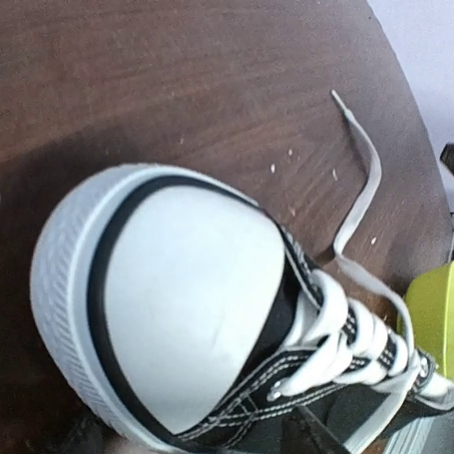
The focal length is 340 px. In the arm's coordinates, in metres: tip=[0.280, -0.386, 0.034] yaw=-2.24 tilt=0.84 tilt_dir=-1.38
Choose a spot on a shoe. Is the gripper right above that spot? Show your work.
Shoe: at (186, 316)
Spot straight below the gripper: (192, 423)
Offset right in the picture: about -0.015 m
Offset up in the picture: about 0.034 m
Picture right, in the arm's axes = (cos(yaw), sin(yaw)) = (cos(-2.24), sin(-2.24)) = (-0.620, -0.784)
Picture up, in the arm's axes = (-sin(yaw), cos(yaw)) = (0.784, -0.620)
Move = offset right * picture right + offset up * picture up = -0.015 * (-0.620, -0.784) + 0.034 * (0.784, -0.620) = (0.036, -0.009) m
Target = tip + move = (0.280, -0.386) + (0.036, -0.009) = (0.316, -0.395) m
Distance to move = sqrt(0.036^2 + (-0.009)^2) = 0.037 m
Lined up (within 0.02 m)? 0.037 >= 0.02, so no
